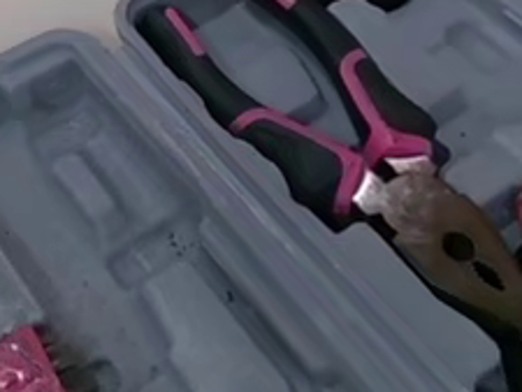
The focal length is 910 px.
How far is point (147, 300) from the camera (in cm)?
25.0
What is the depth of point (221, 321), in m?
0.24
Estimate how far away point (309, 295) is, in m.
0.24
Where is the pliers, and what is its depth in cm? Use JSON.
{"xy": [383, 182], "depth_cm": 26.4}
